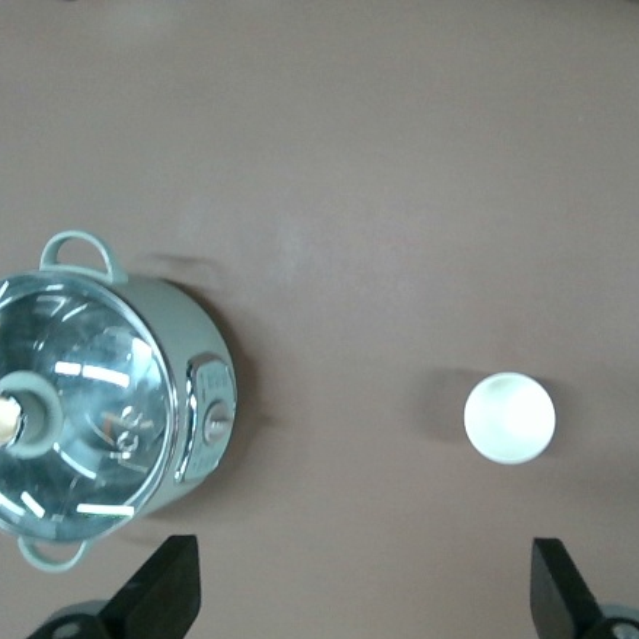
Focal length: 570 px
The lateral correction needed for the lidded pot at [60, 401] is to the left.
For the fingertips to be even with the lidded pot at [60, 401], the arm must advance 29.6 centimeters.
